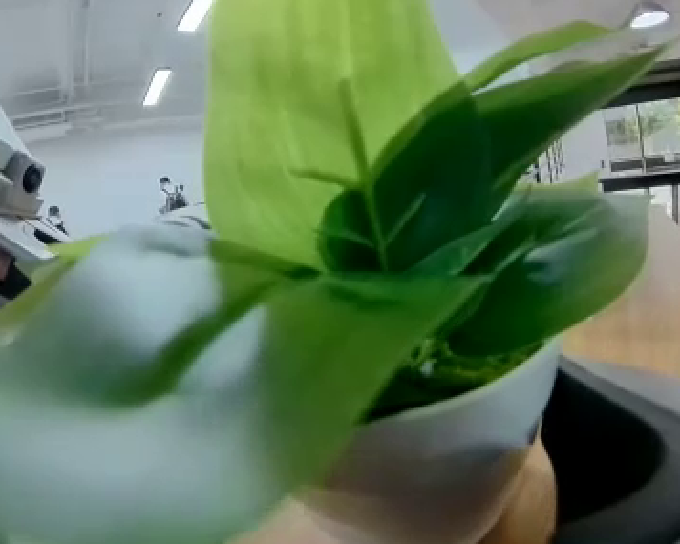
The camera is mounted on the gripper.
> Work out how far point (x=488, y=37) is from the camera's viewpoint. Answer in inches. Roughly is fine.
It's 129 inches away.
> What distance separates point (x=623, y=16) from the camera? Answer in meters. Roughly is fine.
About 2.15 meters.
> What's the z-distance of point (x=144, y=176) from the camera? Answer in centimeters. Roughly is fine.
About 465 centimeters from the camera.
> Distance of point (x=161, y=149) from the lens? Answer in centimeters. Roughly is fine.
It's about 474 centimeters away.
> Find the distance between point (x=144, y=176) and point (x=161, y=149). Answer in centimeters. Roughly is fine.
That's roughly 59 centimeters.
